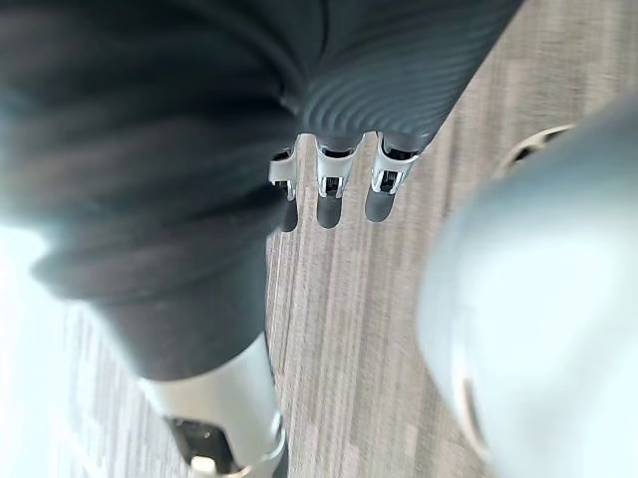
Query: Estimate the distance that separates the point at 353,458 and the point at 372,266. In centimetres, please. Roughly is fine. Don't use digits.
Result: Forty-three centimetres
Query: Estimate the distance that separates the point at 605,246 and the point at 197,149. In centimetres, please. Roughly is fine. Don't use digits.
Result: Sixteen centimetres
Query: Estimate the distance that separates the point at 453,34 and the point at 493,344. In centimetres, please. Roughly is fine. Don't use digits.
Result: Seventeen centimetres
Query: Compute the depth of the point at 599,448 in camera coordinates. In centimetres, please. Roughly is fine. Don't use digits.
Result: Twelve centimetres
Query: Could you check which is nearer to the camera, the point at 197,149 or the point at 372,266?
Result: The point at 197,149
